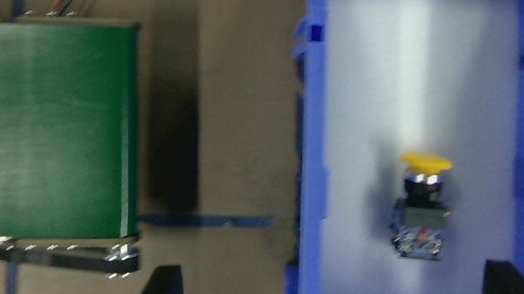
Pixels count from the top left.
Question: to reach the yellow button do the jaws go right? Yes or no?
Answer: yes

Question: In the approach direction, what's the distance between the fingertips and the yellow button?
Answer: about 207mm

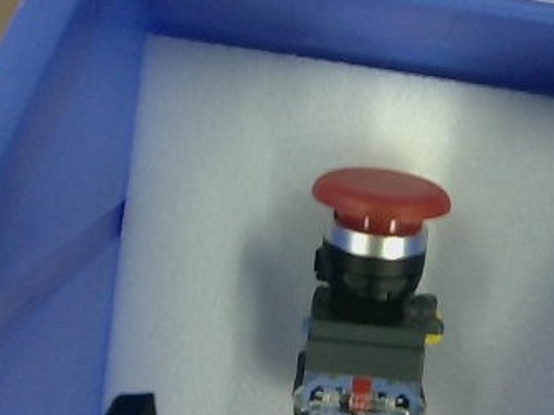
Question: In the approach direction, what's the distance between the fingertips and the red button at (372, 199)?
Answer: about 44mm

